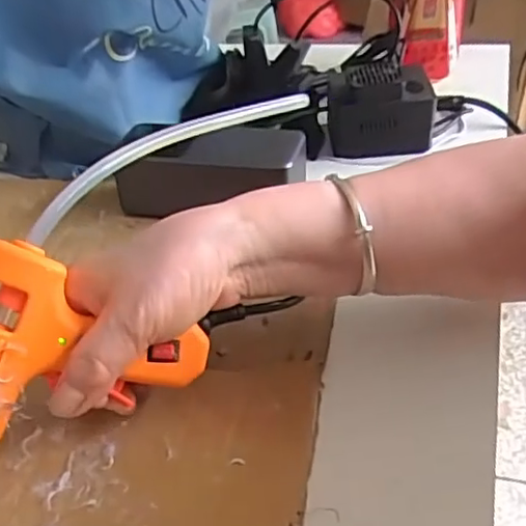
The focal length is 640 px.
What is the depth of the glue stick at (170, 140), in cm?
34.1
